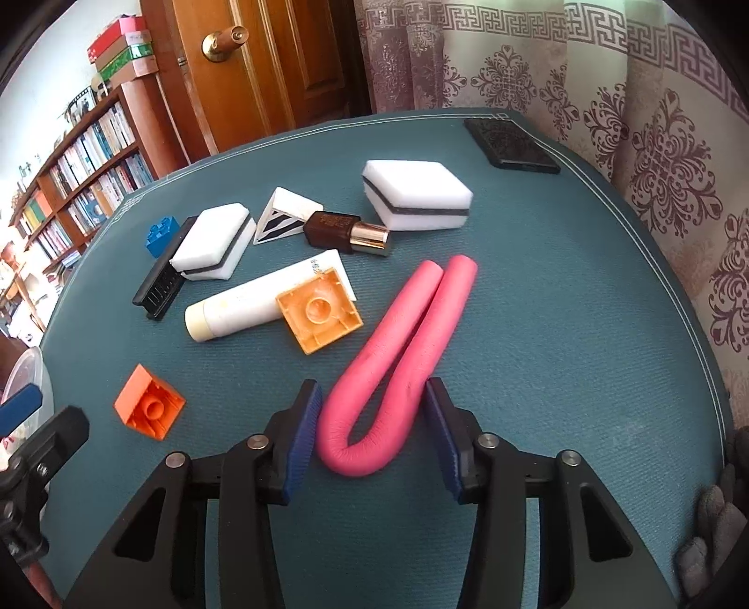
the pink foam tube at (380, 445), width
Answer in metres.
0.031 m.
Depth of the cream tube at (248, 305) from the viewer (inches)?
5.9 in.
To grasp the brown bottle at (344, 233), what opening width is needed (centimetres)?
2.5 cm.
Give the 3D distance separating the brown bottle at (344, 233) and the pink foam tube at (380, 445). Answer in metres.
0.123 m.
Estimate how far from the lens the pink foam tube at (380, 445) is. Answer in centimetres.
10.3 cm.
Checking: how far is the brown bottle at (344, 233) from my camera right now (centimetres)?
17.1 cm.
